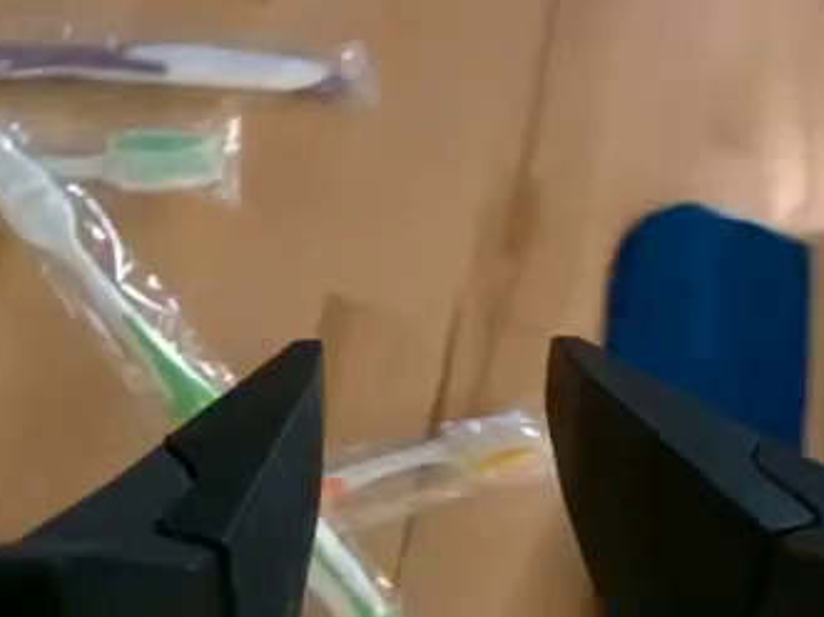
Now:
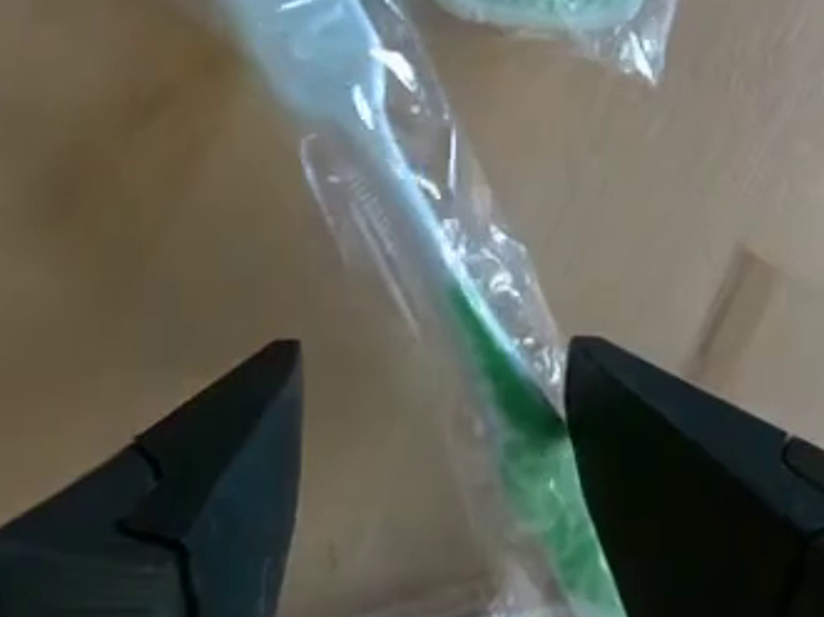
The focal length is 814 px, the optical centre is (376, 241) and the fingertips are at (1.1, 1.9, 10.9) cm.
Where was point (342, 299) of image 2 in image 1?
[79, 350]
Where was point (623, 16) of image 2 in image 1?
[214, 177]
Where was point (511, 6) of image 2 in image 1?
[149, 182]
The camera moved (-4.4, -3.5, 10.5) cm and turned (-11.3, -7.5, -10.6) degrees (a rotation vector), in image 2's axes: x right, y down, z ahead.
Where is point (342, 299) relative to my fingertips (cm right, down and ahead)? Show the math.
Match in image 1: (79, 350)
Lens distortion: small
Without the rotation = (79, 350) rotated by (11.3, 7.5, 10.6) degrees = (195, 144)
Shift in y = 144 - 299 = -155 px
Pixels from centre = 144 - 241 = -97 px
Depth = (focal length * move down - pixels from centre * move ahead) / shift = (814 * (-3.5) - (-97) * 10.5) / (-155) = (-2849 - (-1018.5)) / (-155) = -1830.5 / (-155) = 11.8 cm
Right of the camera = (x - centre x) * depth / focal length = (342 - 376) * 11.8 / 814 = -0.5 cm
Down from the camera = (y - centre y) * depth / focal length = (299 - 241) * 11.8 / 814 = 0.8 cm
From the fingertips = (right, down, depth) - fingertips = (-0.5, 0.8, 11.8) - (1.1, 1.9, 10.9) = (-1.6, -1.1, 0.9) cm
Would the fingertips close on that exact spot? maybe
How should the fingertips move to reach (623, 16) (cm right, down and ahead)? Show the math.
Match in image 1: (214, 177)
Lens distortion: small
Without the rotation = (214, 177) rotated by (11.3, 7.5, 10.6) degrees = (348, -6)
Shift in x = 348 - 623 = -275 px
Pixels from centre = 348 - 376 = -28 px
Depth = (focal length * move right - pixels from centre * move ahead) / shift = (814 * (-4.4) - (-28) * 10.5) / (-275) = (-3581.6 - (-294)) / (-275) = -3287.6 / (-275) = 12.0 cm
Right of the camera = (x - centre x) * depth / focal length = (623 - 376) * 12.0 / 814 = 3.6 cm
Down from the camera = (y - centre y) * depth / focal length = (16 - 241) * 12.0 / 814 = -3.3 cm
From the fingertips = (right, down, depth) - fingertips = (3.6, -3.3, 12.0) - (1.1, 1.9, 10.9) = (2.5, -5.2, 1.1) cm
Would the fingertips close on that exact spot? no
